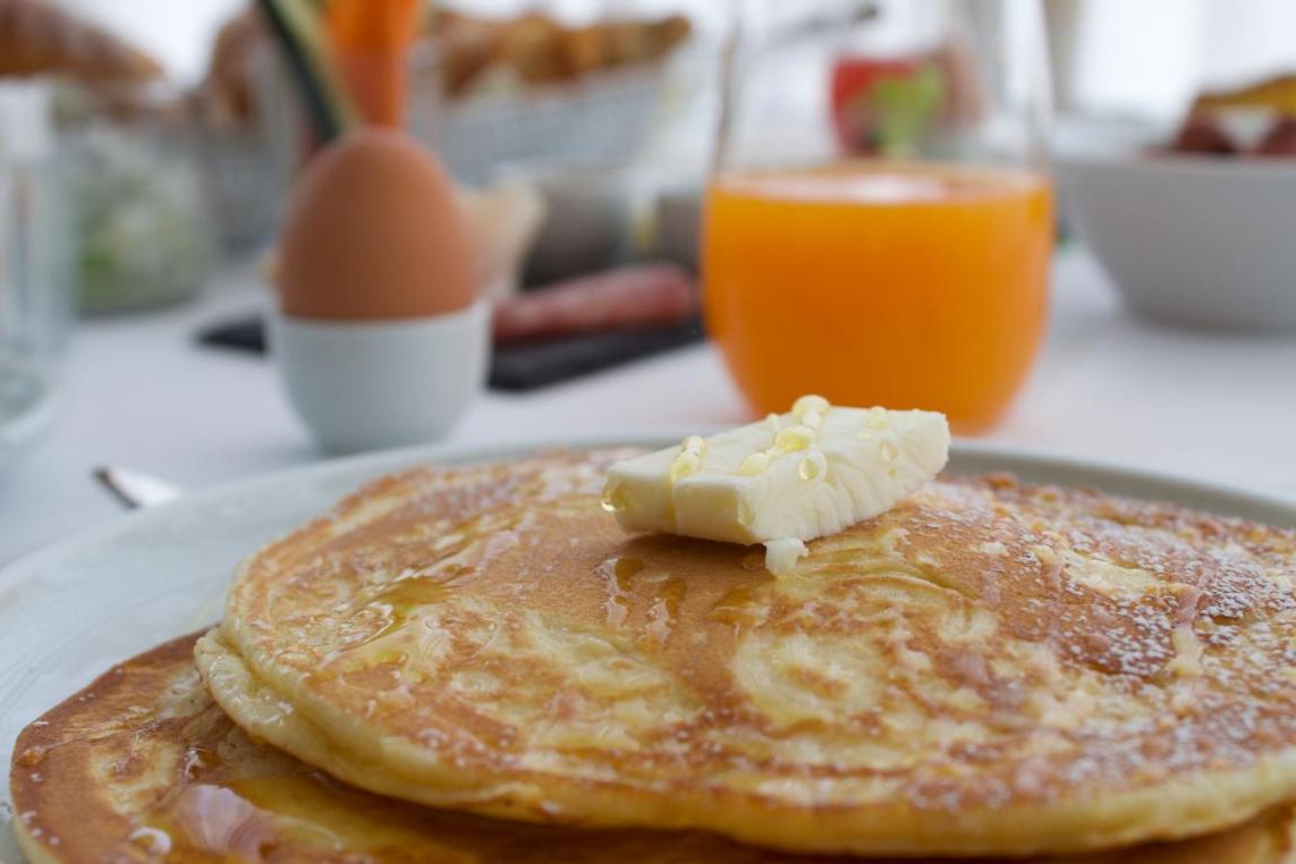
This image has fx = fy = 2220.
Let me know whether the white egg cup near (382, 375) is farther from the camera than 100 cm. No
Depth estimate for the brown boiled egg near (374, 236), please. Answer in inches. 19.6 in
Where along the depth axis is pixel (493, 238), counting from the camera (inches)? 25.8 in
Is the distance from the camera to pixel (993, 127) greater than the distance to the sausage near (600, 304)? No
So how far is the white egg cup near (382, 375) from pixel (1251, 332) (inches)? 10.5 in
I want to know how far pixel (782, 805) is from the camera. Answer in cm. 30.0 cm
